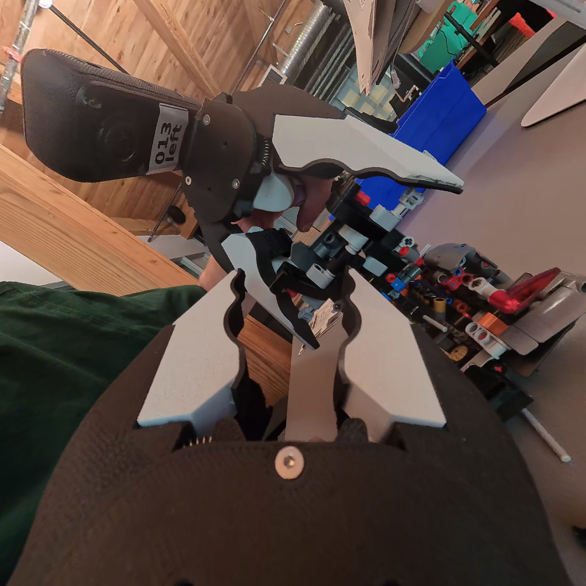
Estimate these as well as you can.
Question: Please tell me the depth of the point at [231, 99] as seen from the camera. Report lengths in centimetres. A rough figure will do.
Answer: 15 centimetres

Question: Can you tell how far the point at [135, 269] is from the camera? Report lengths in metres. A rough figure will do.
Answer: 0.70 metres

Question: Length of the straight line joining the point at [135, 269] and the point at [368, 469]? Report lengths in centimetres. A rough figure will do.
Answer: 80 centimetres

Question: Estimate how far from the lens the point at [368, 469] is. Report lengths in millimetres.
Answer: 49 millimetres

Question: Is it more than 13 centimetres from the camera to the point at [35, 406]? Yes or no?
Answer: yes

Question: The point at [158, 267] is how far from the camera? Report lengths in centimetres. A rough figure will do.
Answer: 76 centimetres

